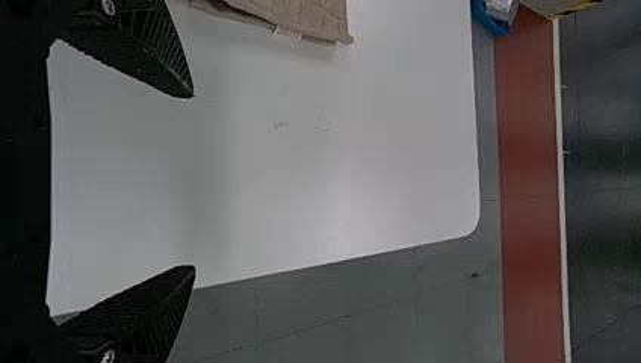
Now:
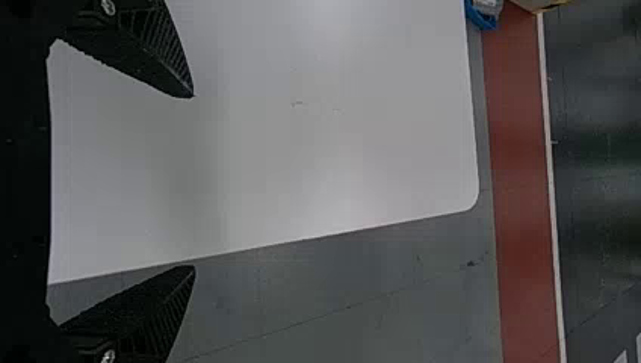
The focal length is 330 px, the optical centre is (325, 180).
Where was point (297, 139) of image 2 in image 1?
[278, 164]
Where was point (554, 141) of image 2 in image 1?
[566, 151]
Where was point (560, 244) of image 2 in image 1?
[569, 256]
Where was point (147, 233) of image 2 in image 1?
[103, 270]
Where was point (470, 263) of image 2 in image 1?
[474, 275]
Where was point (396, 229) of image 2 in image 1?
hidden
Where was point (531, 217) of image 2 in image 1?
[539, 228]
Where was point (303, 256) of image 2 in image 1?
hidden
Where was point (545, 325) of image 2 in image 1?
[550, 340]
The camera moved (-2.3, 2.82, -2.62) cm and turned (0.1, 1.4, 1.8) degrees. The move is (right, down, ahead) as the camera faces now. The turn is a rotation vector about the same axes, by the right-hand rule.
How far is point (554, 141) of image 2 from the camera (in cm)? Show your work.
Same point in image 1: (566, 151)
Lens distortion: small
Corrected for the turn = (566, 151) rotated by (-0.1, -1.4, -1.8) degrees = (553, 145)
Disparity in y = 145 − 141 = 4 px, too small to triangulate
Depth ≈ 265.3 cm
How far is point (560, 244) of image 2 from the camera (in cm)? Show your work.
Same point in image 1: (569, 256)
Lens distortion: small
Corrected for the turn = (569, 256) rotated by (-0.1, -1.4, -1.8) degrees = (559, 248)
Disparity in y = 248 − 244 = 4 px, too small to triangulate
Depth ≈ 261.9 cm
